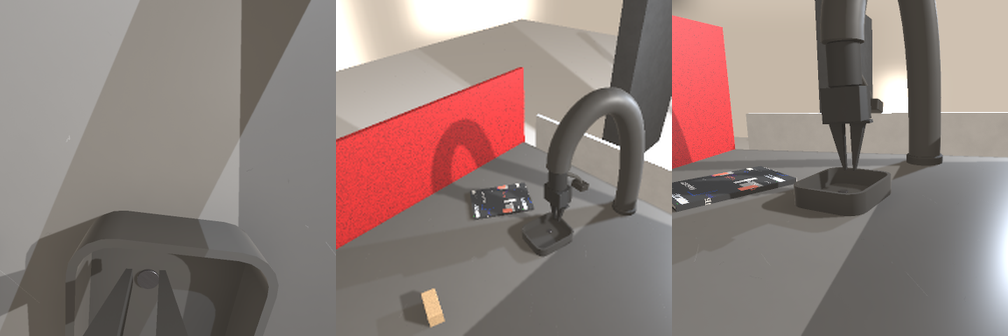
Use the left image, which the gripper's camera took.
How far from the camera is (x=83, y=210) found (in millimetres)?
149

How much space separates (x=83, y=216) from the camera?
15.1cm

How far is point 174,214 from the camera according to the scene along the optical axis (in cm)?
15.3

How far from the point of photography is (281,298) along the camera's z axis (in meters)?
0.178

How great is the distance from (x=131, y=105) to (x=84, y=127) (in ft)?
0.117

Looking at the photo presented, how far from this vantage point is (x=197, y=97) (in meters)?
0.131

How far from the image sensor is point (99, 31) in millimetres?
119

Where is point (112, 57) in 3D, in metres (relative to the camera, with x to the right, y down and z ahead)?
(-0.034, -0.068, 0.123)

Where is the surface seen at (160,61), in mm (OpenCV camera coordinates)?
(-5, -66, 125)

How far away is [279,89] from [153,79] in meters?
0.081

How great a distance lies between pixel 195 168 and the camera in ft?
0.473

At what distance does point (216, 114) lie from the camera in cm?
13.5

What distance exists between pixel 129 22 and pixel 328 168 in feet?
0.541

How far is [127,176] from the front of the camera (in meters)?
0.144

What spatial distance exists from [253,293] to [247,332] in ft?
0.098

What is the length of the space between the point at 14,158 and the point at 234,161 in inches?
6.09

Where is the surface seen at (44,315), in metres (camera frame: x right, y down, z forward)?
(-0.110, 0.131, 0.175)
